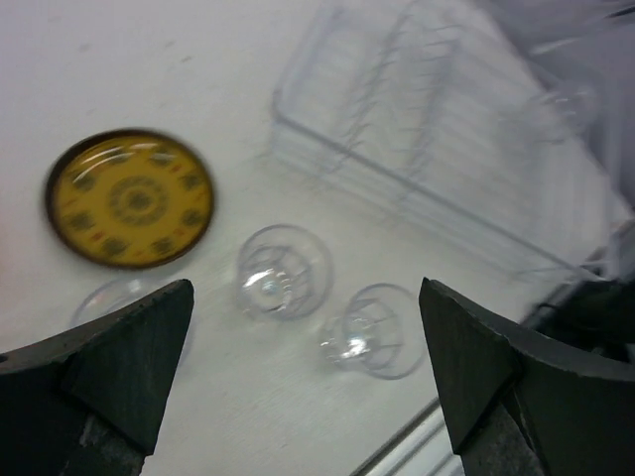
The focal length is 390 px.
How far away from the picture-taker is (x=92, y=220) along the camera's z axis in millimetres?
356

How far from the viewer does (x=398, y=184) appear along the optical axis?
19.71 inches

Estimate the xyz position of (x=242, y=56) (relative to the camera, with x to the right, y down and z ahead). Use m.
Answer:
(-0.103, -0.234, 0.487)

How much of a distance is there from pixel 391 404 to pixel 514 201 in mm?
341

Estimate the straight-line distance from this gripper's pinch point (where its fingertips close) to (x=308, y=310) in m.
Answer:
0.269

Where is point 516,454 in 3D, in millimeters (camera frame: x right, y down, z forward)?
(39, 44, 78)

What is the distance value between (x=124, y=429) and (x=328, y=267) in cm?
34.4

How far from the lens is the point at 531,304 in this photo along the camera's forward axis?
0.507m

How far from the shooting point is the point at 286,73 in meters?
0.499

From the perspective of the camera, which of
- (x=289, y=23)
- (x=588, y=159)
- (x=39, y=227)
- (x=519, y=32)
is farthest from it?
(x=519, y=32)

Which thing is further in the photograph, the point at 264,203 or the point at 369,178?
the point at 369,178

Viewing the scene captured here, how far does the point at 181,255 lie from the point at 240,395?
0.144 m

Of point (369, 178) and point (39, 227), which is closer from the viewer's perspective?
point (39, 227)

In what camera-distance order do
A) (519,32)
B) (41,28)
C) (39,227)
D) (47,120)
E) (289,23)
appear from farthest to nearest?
(519,32) → (289,23) → (41,28) → (47,120) → (39,227)

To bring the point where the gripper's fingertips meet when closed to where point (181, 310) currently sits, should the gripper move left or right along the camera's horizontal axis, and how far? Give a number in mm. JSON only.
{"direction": "left", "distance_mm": 42}

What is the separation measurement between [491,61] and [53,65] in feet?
2.042

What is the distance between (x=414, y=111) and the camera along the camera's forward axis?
549 millimetres

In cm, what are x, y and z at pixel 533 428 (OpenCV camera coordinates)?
(3.9, 3.5, 7.0)

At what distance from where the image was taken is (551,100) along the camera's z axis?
2.154ft

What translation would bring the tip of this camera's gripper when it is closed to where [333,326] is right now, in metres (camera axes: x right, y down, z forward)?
(0.019, 0.068, 0.268)

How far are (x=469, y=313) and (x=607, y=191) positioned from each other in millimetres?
686

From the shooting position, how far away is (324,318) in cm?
41.6

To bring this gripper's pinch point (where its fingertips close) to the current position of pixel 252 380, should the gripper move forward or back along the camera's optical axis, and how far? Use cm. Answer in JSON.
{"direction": "forward", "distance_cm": 22.6}

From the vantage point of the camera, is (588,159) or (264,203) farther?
(588,159)

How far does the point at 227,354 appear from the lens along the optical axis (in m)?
0.375

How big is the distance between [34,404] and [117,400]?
29mm

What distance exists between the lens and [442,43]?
24.10 inches
